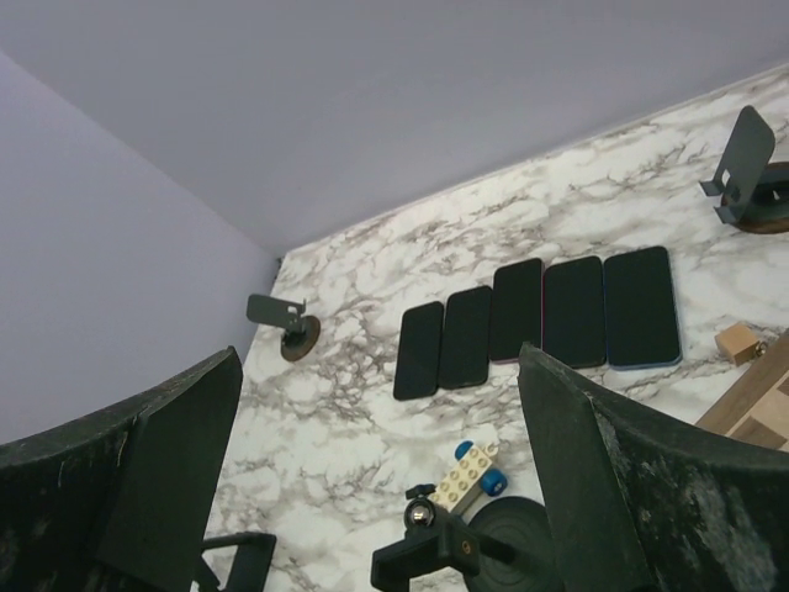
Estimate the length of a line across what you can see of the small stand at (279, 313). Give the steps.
Real size ≈ 12.5 cm
Edges: (262, 295), (311, 348)
Size in pixels = √((311 − 262)² + (348 − 295)²) = 72 px
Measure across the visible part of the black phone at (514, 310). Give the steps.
Real size ≈ 6.8 cm
Edges: (491, 310), (542, 311)
Size in pixels = √((542 − 491)² + (311 − 310)²) = 51 px
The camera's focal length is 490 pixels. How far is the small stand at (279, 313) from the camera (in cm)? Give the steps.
Distance = focal length × real size ÷ size in pixels = 490 × 12.5 ÷ 72 = 85.1 cm
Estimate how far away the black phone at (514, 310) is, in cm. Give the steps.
Distance = focal length × real size ÷ size in pixels = 490 × 6.8 ÷ 51 = 65.3 cm
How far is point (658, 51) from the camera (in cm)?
61.1
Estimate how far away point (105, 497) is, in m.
0.081
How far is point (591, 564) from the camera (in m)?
0.095
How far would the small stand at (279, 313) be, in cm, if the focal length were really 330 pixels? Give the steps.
Distance = focal length × real size ÷ size in pixels = 330 × 12.5 ÷ 72 = 57.3 cm
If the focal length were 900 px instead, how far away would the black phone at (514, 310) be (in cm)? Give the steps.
Distance = focal length × real size ÷ size in pixels = 900 × 6.8 ÷ 51 = 120.0 cm
